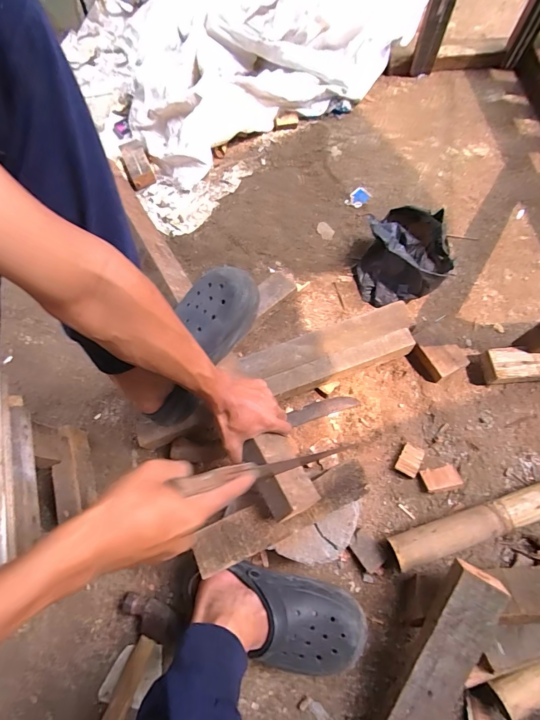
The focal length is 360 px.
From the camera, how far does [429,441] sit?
0.670 m

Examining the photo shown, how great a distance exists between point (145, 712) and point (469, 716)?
1.489ft

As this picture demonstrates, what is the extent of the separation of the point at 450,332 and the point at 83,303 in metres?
0.673

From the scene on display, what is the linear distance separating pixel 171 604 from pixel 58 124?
662 mm

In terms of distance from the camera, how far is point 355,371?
0.690 m

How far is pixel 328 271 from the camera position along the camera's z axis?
0.800 m

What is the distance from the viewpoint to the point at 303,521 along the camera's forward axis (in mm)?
517

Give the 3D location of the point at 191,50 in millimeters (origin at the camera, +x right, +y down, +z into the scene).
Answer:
(-221, -870, 1003)

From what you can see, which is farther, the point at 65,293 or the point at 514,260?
the point at 514,260

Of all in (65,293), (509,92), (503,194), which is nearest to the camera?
(65,293)

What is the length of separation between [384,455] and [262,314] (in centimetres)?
35.8

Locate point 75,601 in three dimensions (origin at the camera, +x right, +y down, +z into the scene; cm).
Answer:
(-32.8, 40.7, 60.1)

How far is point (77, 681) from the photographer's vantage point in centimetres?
55.5

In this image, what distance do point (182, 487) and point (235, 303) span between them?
0.935 ft

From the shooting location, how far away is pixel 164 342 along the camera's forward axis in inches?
14.75

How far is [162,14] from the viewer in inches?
43.83

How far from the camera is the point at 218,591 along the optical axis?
502mm

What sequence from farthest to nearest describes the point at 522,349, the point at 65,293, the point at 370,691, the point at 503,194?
the point at 503,194, the point at 522,349, the point at 370,691, the point at 65,293

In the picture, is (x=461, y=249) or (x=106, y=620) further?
(x=461, y=249)

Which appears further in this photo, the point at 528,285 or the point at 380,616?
the point at 528,285

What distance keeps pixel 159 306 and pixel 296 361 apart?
0.369 m

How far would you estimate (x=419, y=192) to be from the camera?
2.815ft

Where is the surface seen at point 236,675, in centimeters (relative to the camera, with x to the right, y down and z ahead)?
(-3.9, 36.1, 40.9)
